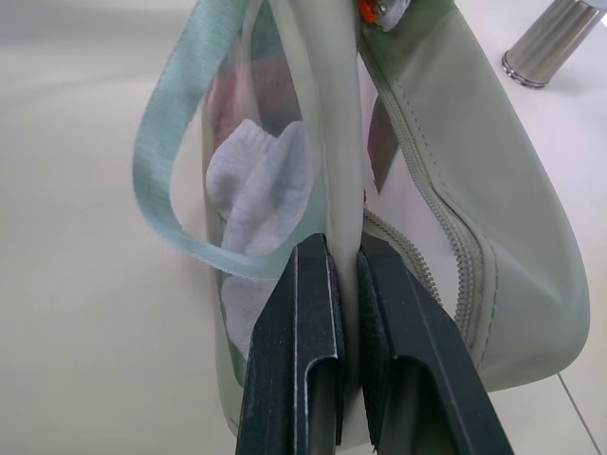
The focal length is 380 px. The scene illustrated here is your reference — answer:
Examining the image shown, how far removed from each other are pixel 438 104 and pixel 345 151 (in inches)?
2.33

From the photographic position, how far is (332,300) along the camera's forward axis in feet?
0.216

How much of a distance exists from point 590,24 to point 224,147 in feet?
1.394

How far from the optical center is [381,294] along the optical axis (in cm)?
6.6

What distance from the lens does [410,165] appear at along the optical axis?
0.390 ft

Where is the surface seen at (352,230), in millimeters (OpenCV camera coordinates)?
(11, 1, 80)

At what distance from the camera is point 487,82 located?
0.124 meters

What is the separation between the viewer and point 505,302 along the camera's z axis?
0.090 meters

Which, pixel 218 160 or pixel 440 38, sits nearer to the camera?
pixel 440 38

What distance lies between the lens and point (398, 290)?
67 mm

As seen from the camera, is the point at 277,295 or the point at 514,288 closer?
the point at 277,295

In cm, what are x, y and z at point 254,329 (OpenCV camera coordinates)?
(-0.8, 1.8, 6.5)

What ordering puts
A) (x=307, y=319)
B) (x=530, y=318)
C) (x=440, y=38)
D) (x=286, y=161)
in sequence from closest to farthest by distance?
(x=307, y=319) < (x=530, y=318) < (x=440, y=38) < (x=286, y=161)

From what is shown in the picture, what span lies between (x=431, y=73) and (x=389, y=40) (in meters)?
0.020

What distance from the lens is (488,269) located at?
0.092 meters

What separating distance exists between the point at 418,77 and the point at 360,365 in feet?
0.337

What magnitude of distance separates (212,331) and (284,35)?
0.155m

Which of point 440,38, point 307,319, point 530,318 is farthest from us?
point 440,38

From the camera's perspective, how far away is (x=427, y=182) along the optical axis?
0.113 meters

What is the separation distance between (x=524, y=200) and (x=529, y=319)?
0.117ft

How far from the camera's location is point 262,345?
6.1 centimetres

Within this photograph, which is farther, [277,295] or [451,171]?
[451,171]

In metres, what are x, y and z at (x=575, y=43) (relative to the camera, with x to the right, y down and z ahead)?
(0.301, -0.201, 0.405)
